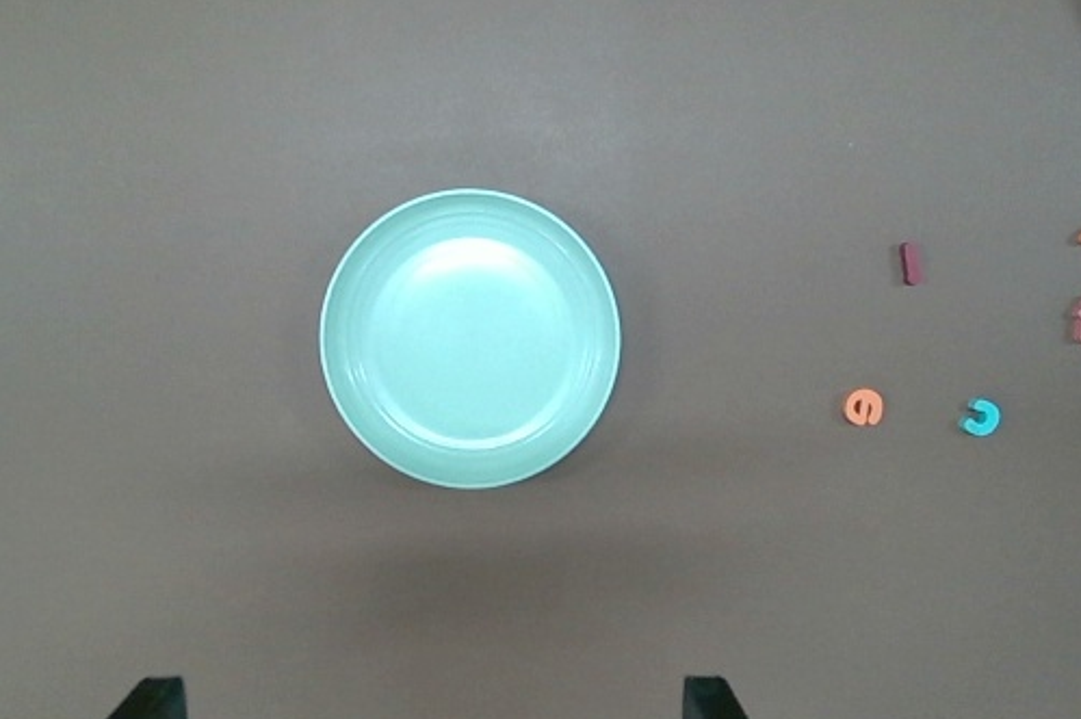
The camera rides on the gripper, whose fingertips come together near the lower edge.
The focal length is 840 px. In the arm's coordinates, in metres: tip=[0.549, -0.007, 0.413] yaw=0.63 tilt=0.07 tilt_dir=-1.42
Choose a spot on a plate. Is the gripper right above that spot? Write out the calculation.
Plate: at (471, 341)
Going straight down, the gripper lands at: (496, 374)
Offset right in the picture ≈ -0.017 m
Offset up in the picture ≈ 0.023 m
Picture right, in the arm's axes = (cos(yaw), sin(yaw)) = (cos(0.63), sin(0.63)) = (0.808, 0.589)
Picture up, in the arm's axes = (-sin(yaw), cos(yaw)) = (-0.589, 0.808)
Move = offset right * picture right + offset up * picture up = -0.017 * (0.808, 0.589) + 0.023 * (-0.589, 0.808) = (-0.027, 0.009) m
New position = tip + move = (0.549, -0.007) + (-0.027, 0.009) = (0.522, 0.002) m
Distance to move = sqrt((-0.027)^2 + 0.009^2) = 0.028 m
Lined up (within 0.02 m)? 0.028 >= 0.02, so no
